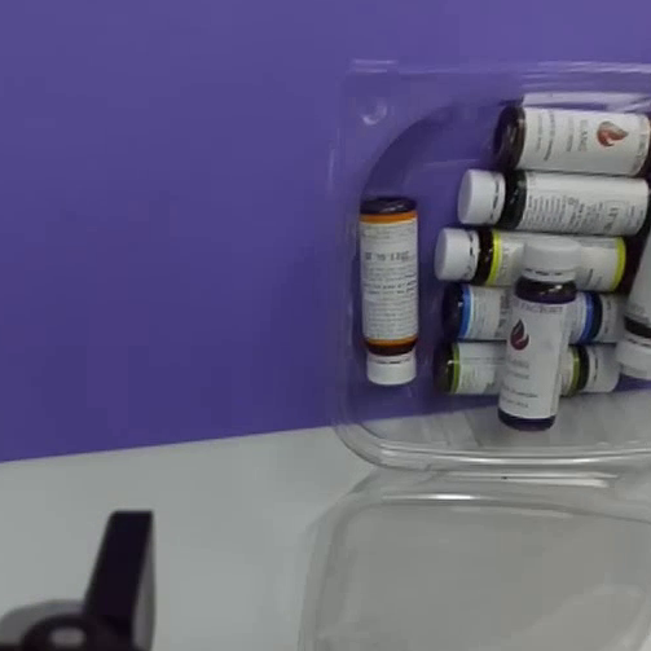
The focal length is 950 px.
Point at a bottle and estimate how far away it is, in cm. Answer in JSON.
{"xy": [550, 139], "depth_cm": 37.0}
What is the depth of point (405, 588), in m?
0.499
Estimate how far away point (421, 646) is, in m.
0.516
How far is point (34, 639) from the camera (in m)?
0.114
